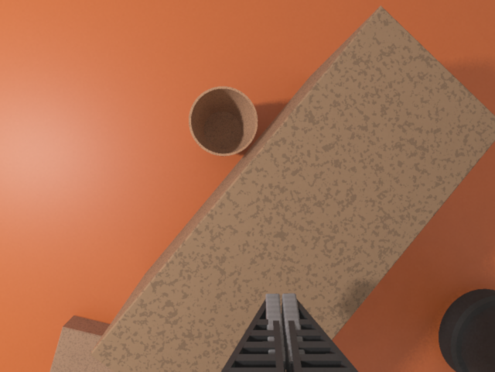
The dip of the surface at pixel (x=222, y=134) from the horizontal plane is 0°.
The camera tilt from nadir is 6°.
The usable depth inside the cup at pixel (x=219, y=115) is 53 mm.
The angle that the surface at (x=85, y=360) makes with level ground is 0°.
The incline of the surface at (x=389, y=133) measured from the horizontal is 0°.
